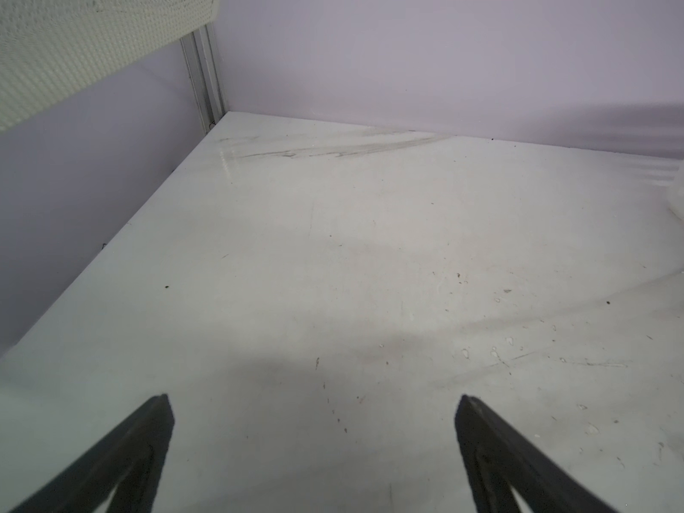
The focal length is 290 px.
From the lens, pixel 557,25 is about 32.0 cm away.
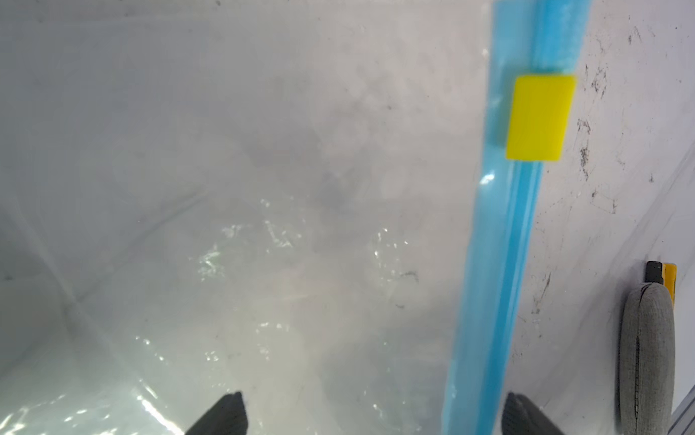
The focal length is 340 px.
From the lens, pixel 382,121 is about 17.2 cm away.
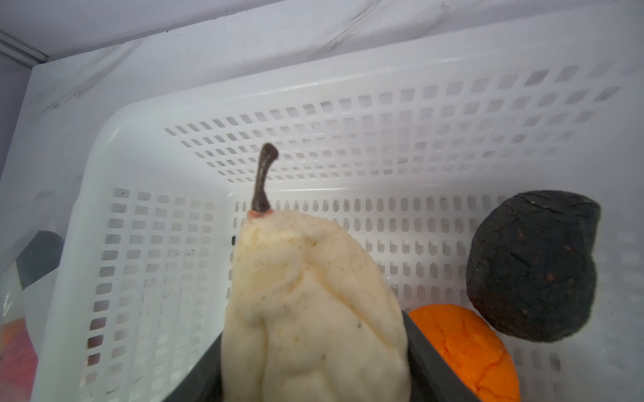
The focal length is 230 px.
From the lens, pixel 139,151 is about 17.3 cm away.
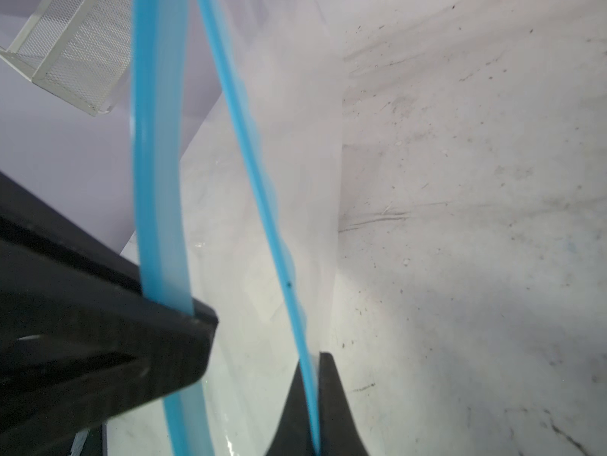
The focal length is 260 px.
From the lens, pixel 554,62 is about 13.4 cm away.
